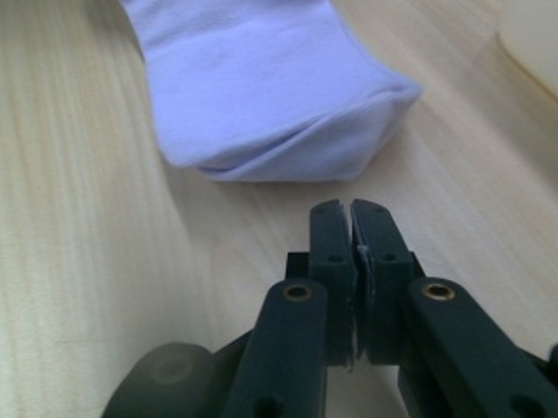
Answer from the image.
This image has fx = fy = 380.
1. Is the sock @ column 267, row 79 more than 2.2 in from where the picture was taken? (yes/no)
Yes.
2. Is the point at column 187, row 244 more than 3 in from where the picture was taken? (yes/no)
Yes.
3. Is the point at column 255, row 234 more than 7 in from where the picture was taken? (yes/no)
No.
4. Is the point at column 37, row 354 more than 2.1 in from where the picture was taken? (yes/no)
Yes.
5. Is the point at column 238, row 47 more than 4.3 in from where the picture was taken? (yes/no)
Yes.
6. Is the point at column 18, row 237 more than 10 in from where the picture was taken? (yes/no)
No.
